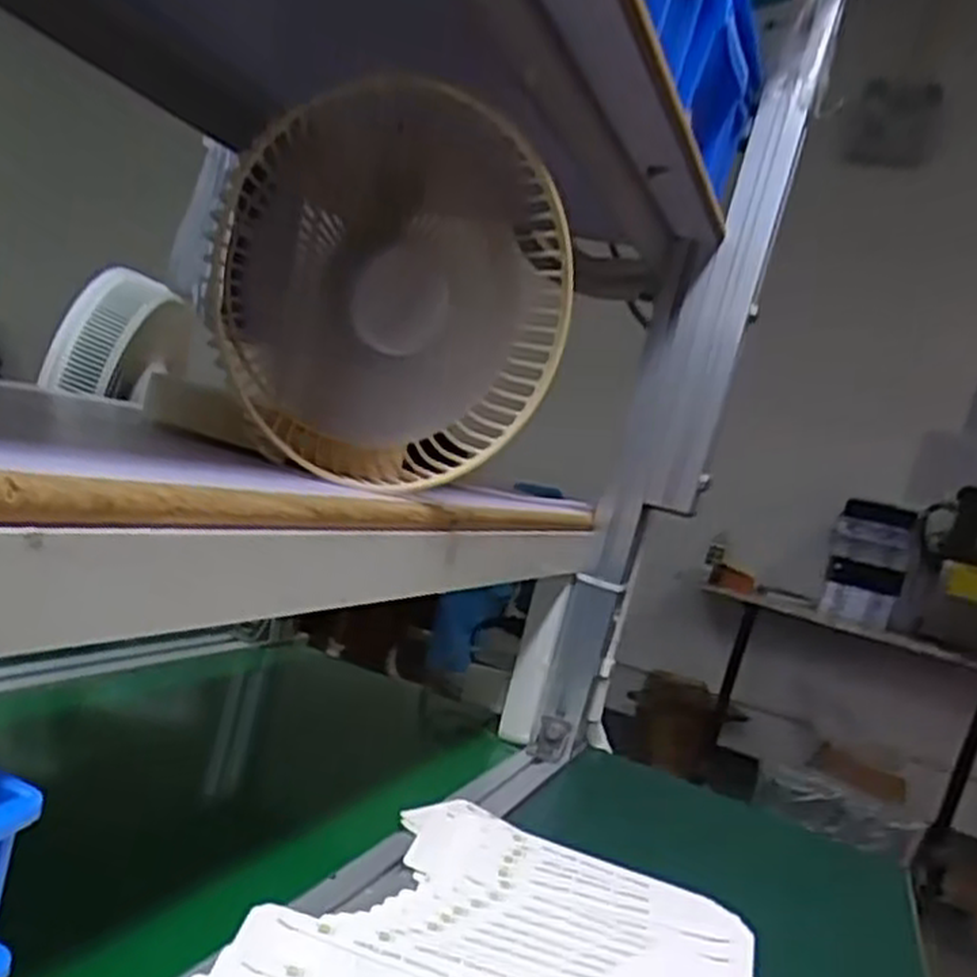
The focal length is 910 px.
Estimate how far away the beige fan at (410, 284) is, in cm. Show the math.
Edges: (389, 75), (389, 491)
Physical size ≈ 23.0 cm
Apparent size = 491 − 75 = 416 px
Depth = focal length × physical size / apparent size = 910 × 23.0 / 416 = 50.3 cm
